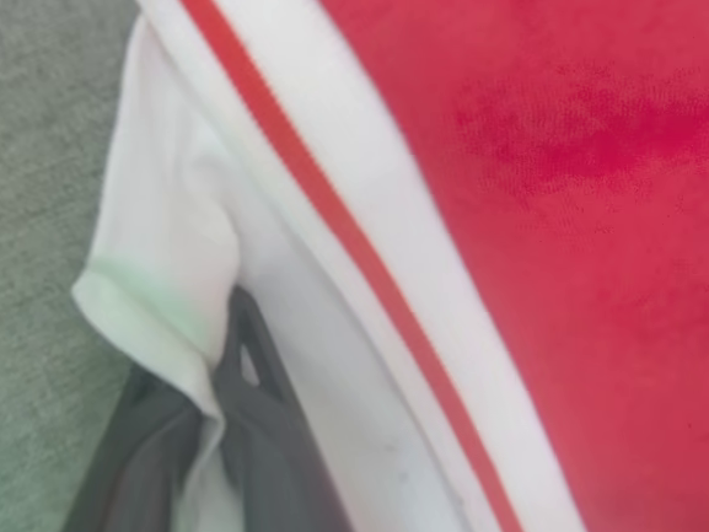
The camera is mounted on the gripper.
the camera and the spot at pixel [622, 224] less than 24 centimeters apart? Yep
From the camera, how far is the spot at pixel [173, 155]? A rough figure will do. That's 8 centimeters.
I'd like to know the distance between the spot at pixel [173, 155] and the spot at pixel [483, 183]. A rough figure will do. It comes to 5 centimeters.
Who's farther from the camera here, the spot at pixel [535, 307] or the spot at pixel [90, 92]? The spot at pixel [535, 307].
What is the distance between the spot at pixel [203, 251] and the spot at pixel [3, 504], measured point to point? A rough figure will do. The distance is about 5 centimeters.
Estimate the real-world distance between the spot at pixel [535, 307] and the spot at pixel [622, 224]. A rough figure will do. They're about 2 centimeters apart.
